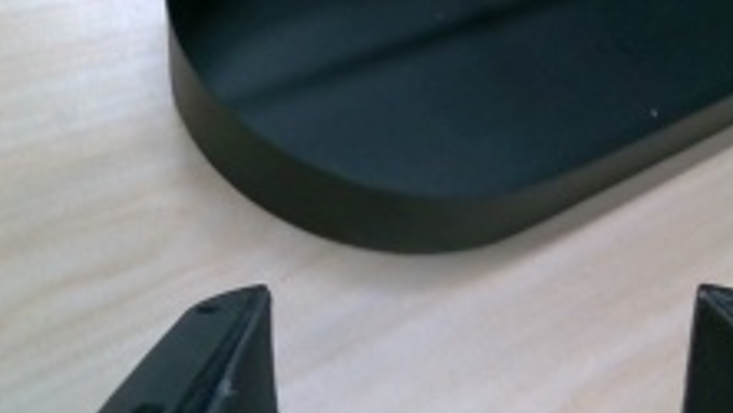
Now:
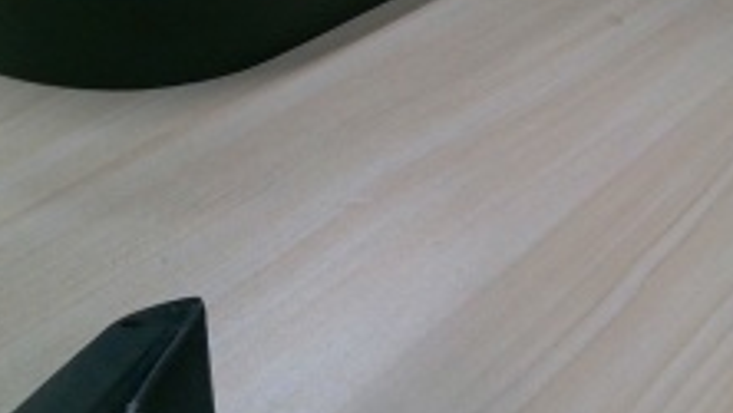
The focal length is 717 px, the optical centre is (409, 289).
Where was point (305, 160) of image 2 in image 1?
[540, 343]
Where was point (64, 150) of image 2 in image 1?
[345, 307]
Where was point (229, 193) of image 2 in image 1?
[478, 367]
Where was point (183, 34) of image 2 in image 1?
[459, 222]
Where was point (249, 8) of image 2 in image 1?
[515, 204]
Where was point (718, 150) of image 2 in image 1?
out of view
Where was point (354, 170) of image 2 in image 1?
[581, 358]
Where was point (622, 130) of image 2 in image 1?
out of view
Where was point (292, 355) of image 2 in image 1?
out of view
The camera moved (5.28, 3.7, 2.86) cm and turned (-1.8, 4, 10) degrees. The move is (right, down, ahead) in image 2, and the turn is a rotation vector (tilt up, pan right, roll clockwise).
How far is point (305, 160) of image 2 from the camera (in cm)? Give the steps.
Match in image 1: (540, 343)
Lens distortion: small
Corrected for the turn = (540, 343) rotated by (1.8, -4, -10) degrees = (494, 301)
Shift in x = 494 - 305 = 189 px
Pixels from centre = 494 - 409 = 85 px
Depth = (focal length * move right - pixels from centre * move ahead) / shift = (717 * 5.28 - 85 * 2.86) / 189 = (3785.76 - 243.1) / 189 = 3542.66 / 189 = 18.7 cm
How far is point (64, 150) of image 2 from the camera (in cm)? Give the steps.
Match in image 1: (345, 307)
Lens distortion: small
Corrected for the turn = (345, 307) rotated by (1.8, -4, -10) degrees = (297, 300)
Shift in x = 297 - 64 = 233 px
Pixels from centre = 297 - 409 = -112 px
Depth = (focal length * move right - pixels from centre * move ahead) / shift = (717 * 5.28 - (-112) * 2.86) / 233 = (3785.76 - (-320.32)) / 233 = 4106.08 / 233 = 17.6 cm
